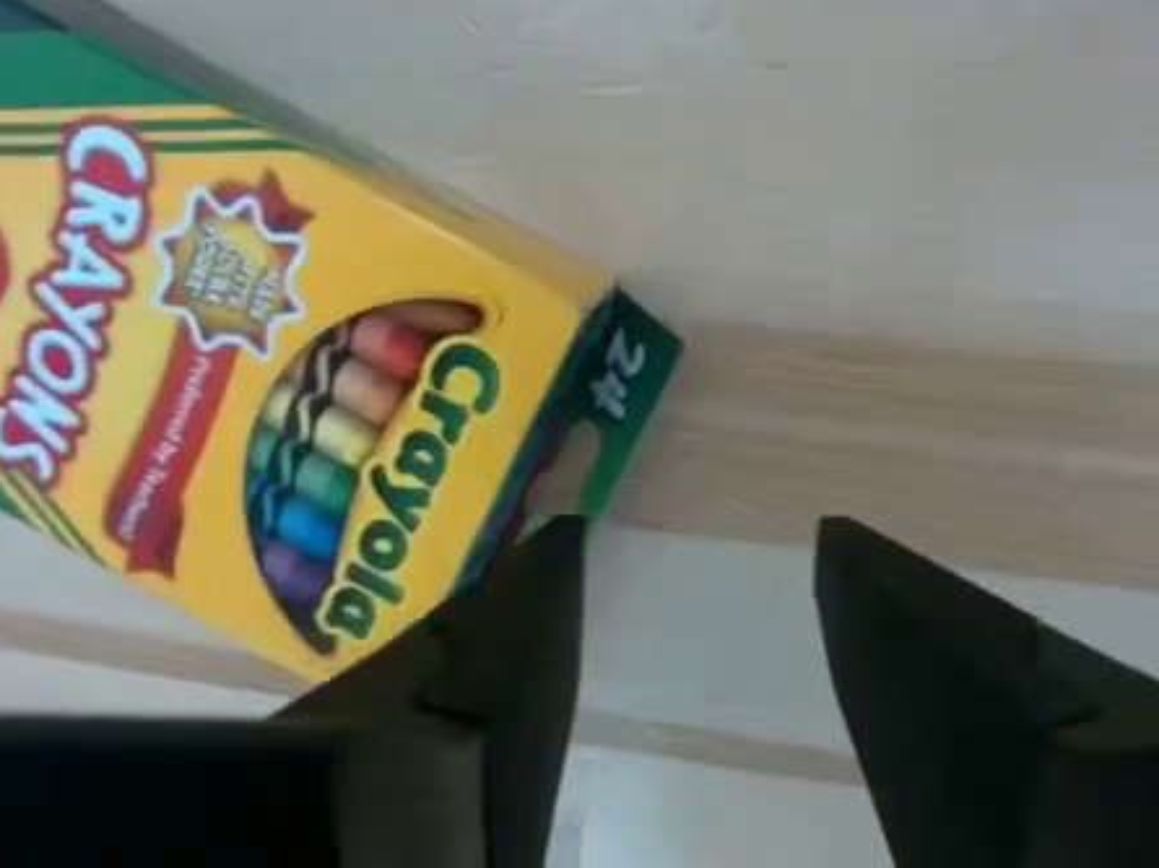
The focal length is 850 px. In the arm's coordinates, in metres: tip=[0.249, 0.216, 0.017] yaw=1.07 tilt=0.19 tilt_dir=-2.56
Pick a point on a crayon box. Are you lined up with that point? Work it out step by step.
Crayon box: at (248, 362)
Spot straight below the gripper: (720, 462)
Offset right in the picture ≈ -0.063 m
Offset up in the picture ≈ 0.022 m
Picture right, in the arm's axes = (cos(yaw), sin(yaw)) = (cos(1.07), sin(1.07)) = (0.480, 0.877)
Picture up, in the arm's axes = (-sin(yaw), cos(yaw)) = (-0.877, 0.480)
Move = offset right × picture right + offset up × picture up = -0.063 × (0.480, 0.877) + 0.022 × (-0.877, 0.480) = (-0.050, -0.045) m
Target = tip + move = (0.249, 0.216) + (-0.050, -0.045) = (0.199, 0.171) m
Length of the move = √((-0.050)² + (-0.045)²) = 0.067 m
Lined up (within 0.02 m)? 0.067 ≥ 0.02, so no
